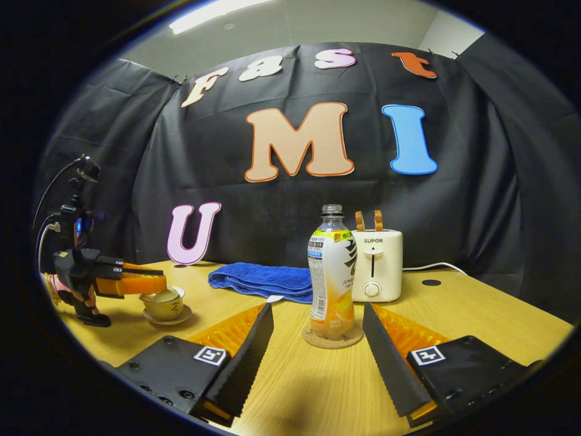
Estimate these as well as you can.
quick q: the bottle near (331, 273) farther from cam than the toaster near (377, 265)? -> No.
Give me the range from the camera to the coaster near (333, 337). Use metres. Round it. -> About 0.18 m from the camera.
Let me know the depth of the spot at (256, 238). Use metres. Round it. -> Close to 0.61 m.
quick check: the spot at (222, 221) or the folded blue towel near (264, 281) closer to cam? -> Should be the folded blue towel near (264, 281).
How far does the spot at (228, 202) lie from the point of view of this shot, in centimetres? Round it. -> The camera is 64 cm from the spot at (228, 202).
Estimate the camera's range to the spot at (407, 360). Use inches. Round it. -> It's roughly 2 in from the lens.
